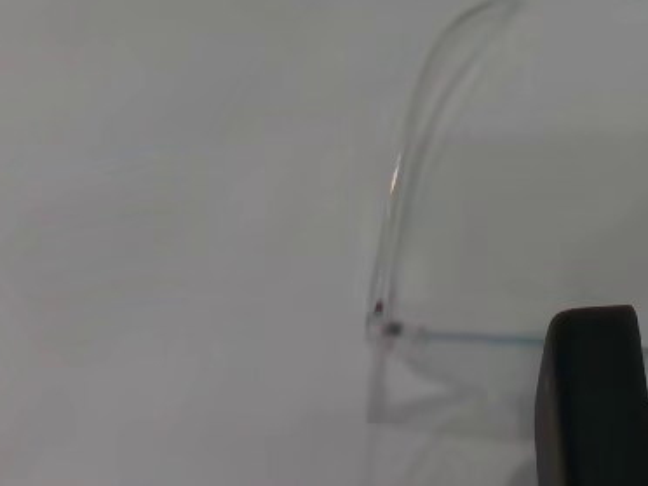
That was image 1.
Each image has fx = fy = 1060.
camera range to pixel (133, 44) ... 16.6 inches
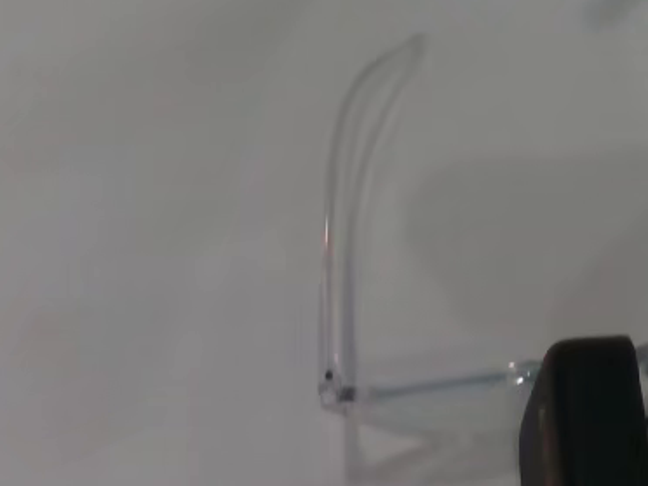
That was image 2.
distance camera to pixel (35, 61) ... 18.0 inches
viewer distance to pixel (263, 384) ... 13.2 inches
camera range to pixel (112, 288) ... 15.1 inches
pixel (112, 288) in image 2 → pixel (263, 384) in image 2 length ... 3.1 inches
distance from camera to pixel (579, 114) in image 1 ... 13.0 inches
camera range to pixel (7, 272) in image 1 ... 15.4 inches
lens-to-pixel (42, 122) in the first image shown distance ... 16.5 inches
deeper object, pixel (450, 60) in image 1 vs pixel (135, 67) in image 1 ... Pixel (135, 67) in image 1
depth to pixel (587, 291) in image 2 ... 11.6 inches
